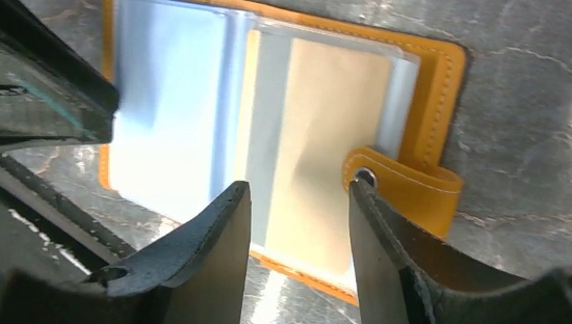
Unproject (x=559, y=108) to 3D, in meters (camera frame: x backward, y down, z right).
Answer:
(-0.130, -0.016, 0.082)

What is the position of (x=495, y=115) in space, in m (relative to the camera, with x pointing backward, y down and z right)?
(-0.139, -0.015, 0.067)

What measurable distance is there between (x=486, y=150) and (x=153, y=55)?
13.6 cm

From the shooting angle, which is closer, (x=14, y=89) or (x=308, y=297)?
(x=14, y=89)

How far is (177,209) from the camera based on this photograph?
20.5 cm

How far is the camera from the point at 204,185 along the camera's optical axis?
0.193 m

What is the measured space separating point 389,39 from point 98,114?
0.116m

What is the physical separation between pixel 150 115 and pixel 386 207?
0.406 ft

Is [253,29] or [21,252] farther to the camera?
[21,252]

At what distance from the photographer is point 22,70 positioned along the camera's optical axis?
162mm

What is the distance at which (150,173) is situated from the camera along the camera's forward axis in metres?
0.208

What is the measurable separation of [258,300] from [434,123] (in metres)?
0.116

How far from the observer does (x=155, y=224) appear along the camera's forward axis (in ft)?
0.754

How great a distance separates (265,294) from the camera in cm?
20.5

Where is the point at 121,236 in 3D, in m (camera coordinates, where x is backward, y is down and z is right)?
(-0.245, 0.039, -0.088)

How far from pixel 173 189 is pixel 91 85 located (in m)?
0.056

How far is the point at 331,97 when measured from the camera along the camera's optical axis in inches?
6.22

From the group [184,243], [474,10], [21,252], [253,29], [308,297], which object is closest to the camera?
[184,243]

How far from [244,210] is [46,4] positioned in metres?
0.176

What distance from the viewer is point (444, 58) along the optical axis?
14.0 centimetres

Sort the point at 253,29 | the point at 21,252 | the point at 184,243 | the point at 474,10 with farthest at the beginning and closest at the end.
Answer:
the point at 21,252
the point at 253,29
the point at 474,10
the point at 184,243

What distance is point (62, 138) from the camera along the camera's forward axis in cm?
18.1

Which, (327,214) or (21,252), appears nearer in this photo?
(327,214)
